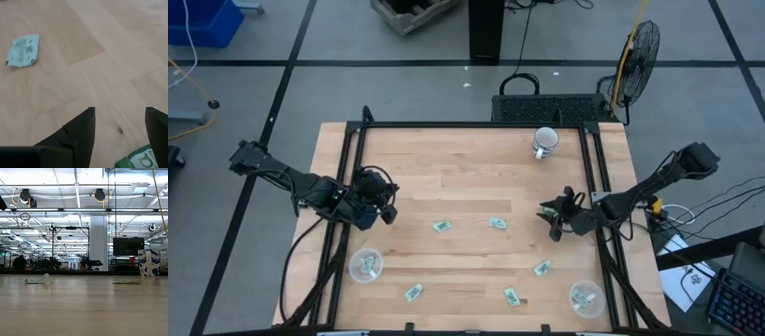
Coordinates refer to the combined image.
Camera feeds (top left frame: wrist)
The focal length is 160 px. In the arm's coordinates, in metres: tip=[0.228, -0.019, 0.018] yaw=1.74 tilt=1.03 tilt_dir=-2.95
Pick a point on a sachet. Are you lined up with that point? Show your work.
Sachet: pixel (139, 163)
Spot straight below the gripper: (117, 135)
Error right in the picture ~ 0.015 m
Error up in the picture ~ -0.024 m
Picture right, in the arm's axes = (cos(yaw), sin(yaw)) = (cos(1.74), sin(1.74)) = (-0.168, 0.986)
Picture up, in the arm's axes = (-sin(yaw), cos(yaw)) = (-0.986, -0.168)
Move = error right * picture right + error up * picture up = 0.015 * (-0.168, 0.986) + (-0.024) * (-0.986, -0.168) = (0.021, 0.019) m
New position = tip + move = (0.228, -0.019) + (0.021, 0.019) = (0.249, 0.000) m
Distance to move = sqrt(0.021**2 + 0.019**2) = 0.028 m
Lined up (within 0.02 m)? 0.028 >= 0.02, so no
